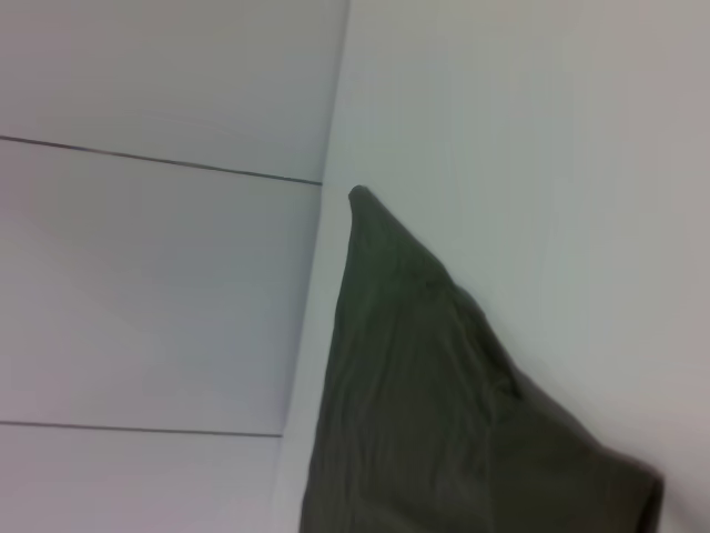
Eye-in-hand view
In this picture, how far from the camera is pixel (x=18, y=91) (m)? 0.833 meters or so.
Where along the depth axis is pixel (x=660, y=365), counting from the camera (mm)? The camera is 240 millimeters from pixel (x=660, y=365).
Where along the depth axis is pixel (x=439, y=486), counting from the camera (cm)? 41.0 centimeters or so.
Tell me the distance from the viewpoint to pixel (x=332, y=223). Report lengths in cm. Looks like 84.7 centimeters.
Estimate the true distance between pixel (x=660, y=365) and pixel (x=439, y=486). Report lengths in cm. 20.5 centimeters or so.
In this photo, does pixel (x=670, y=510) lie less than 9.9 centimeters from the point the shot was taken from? nope
